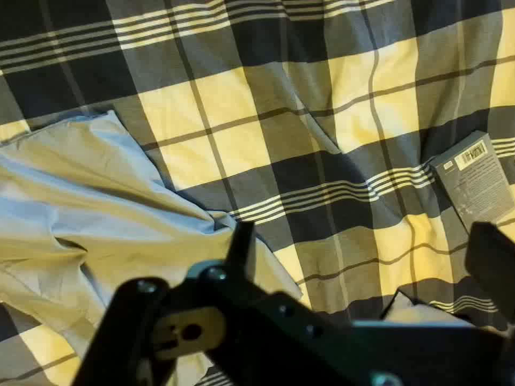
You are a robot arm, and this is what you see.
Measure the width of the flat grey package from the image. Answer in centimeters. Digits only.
10.7
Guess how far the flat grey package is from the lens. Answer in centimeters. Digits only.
70.6
